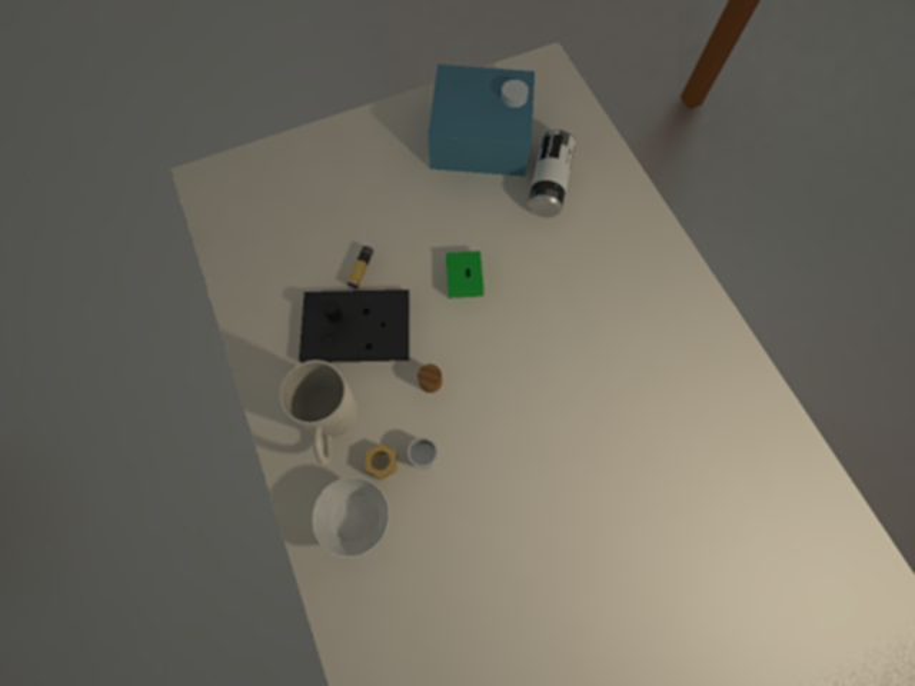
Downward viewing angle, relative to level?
69°

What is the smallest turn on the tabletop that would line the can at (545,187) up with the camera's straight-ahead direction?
12°

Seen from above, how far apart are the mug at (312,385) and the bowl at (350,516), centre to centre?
14.4 centimeters

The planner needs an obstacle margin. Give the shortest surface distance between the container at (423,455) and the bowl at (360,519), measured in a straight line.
5.1 centimeters

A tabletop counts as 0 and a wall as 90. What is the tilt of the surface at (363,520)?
0°

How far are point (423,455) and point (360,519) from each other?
11.2 centimeters

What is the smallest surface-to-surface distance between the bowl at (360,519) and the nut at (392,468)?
1.8 centimeters

